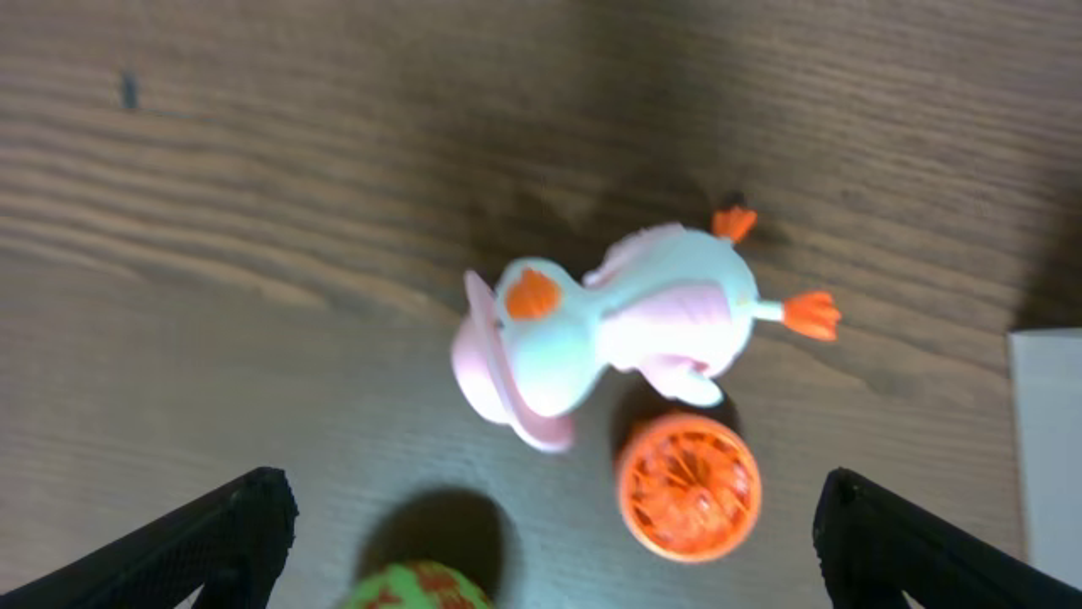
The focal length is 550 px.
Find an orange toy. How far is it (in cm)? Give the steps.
Pixel: (688, 484)
Edges: (689, 415), (689, 562)
Size in pixels = 562 - 415 = 147 px
True size ≈ 5.3 cm
Distance = focal length * true size / size in pixels = 550 * 5.3 / 147 = 19.8 cm
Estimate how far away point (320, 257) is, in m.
0.220
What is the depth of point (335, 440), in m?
0.218
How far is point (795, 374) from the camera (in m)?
0.223
